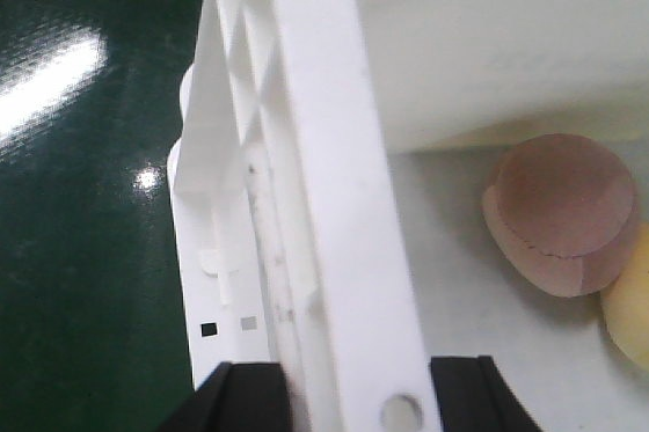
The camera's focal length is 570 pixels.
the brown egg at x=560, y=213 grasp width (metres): 0.080
